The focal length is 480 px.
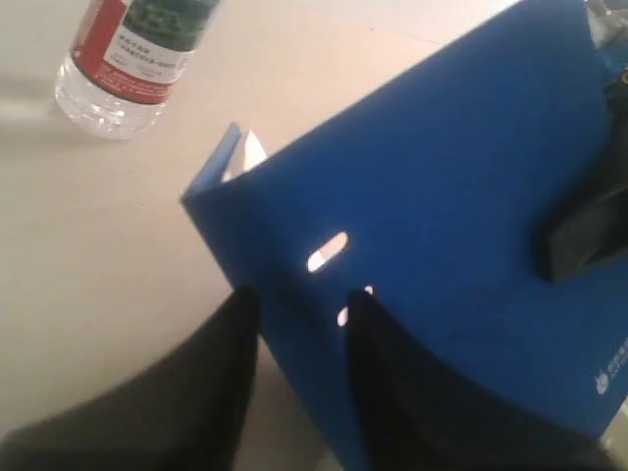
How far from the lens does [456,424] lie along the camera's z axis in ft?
0.198

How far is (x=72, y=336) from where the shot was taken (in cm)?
22.2

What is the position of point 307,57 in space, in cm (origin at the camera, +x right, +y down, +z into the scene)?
(-0.6, -20.4, 63.3)

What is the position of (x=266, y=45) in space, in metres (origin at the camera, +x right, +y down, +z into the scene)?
(-0.055, -0.203, 0.584)

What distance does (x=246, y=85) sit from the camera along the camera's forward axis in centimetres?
48.3

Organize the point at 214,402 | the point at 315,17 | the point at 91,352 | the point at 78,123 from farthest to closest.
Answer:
the point at 315,17
the point at 78,123
the point at 91,352
the point at 214,402

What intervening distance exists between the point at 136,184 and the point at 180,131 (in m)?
0.077

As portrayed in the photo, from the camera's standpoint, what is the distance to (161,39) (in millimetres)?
270

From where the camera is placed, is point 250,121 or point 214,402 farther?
point 250,121

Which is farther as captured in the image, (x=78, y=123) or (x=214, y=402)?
(x=78, y=123)

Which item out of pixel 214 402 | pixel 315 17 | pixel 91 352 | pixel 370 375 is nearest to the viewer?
pixel 214 402

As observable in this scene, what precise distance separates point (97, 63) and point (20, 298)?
5.35 inches

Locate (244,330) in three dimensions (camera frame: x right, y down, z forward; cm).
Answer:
(-1.3, 2.2, 9.3)

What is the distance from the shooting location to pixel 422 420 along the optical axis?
61 millimetres

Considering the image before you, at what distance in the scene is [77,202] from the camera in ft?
0.897

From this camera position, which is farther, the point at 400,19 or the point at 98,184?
the point at 400,19

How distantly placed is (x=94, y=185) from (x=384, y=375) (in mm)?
257

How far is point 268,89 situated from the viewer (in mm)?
504

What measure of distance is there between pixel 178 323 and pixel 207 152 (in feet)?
0.512

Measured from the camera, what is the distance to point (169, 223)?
300 mm

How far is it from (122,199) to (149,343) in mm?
97

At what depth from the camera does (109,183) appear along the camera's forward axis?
0.973 ft

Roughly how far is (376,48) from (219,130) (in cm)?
53.9
